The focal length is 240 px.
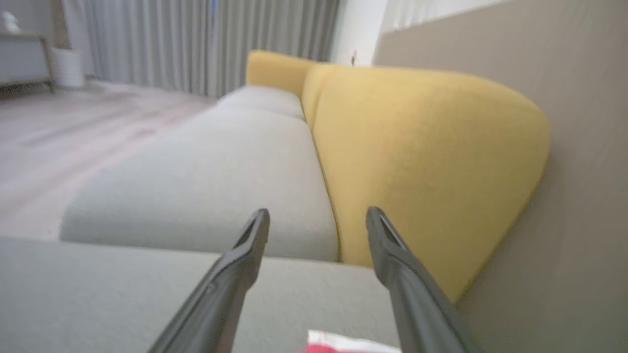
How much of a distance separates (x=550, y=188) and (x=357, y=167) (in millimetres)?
363

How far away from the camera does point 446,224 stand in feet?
1.470

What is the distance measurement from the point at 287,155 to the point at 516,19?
689 millimetres

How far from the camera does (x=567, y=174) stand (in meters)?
0.412

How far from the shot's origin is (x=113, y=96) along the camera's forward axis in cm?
234.7

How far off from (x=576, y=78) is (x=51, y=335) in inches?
32.46

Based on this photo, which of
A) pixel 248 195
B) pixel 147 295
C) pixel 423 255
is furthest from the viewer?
pixel 248 195

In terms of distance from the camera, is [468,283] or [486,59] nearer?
[468,283]

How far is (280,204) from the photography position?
21.65 inches

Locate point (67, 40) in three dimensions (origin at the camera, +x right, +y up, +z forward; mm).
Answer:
(-2398, 1514, 2195)

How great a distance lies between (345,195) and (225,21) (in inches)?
127.72

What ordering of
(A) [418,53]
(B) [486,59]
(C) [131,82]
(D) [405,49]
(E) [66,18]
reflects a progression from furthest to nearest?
(C) [131,82] > (E) [66,18] > (D) [405,49] > (A) [418,53] > (B) [486,59]

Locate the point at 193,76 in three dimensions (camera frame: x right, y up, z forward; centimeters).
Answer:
(-154.9, 152.9, 304.8)

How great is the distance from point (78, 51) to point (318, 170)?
119.86 inches

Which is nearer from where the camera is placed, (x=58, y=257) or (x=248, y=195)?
(x=58, y=257)

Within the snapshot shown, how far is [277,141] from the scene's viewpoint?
0.902 meters

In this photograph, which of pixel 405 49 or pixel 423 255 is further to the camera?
pixel 405 49

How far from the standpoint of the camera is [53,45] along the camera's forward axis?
2.149 m

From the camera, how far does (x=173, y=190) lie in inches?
19.90

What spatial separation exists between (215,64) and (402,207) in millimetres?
3374

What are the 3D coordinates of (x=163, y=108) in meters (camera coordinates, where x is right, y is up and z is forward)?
(-1.459, 0.848, 2.302)

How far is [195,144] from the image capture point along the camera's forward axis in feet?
2.310

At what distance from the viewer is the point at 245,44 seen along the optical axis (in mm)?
2948
